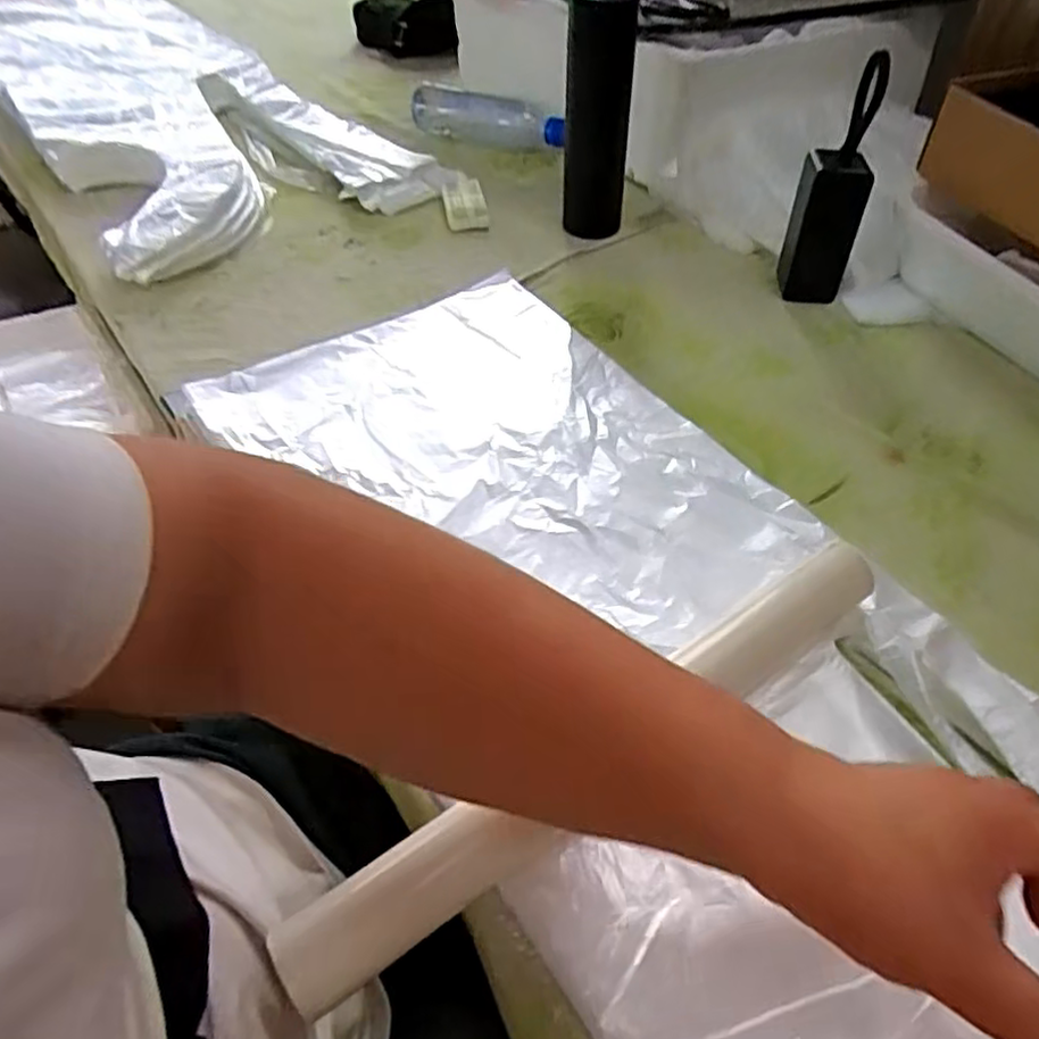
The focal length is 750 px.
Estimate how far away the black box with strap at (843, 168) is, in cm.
69.5
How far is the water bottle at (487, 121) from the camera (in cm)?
96.4
